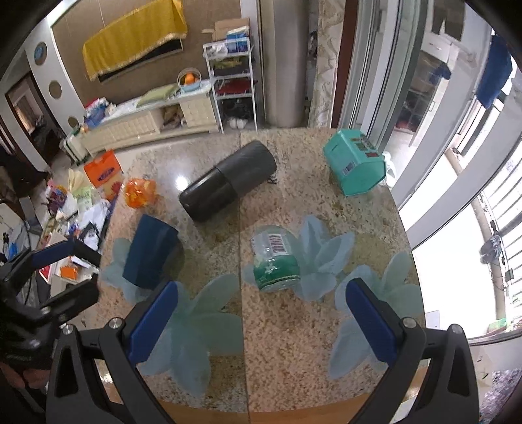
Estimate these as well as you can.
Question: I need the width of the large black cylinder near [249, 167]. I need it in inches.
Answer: 2.7 in

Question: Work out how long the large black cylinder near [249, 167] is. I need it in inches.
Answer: 6.9 in

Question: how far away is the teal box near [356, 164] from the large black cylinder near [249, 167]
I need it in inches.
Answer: 7.2 in

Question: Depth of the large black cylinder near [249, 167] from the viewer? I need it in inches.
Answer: 13.2 in

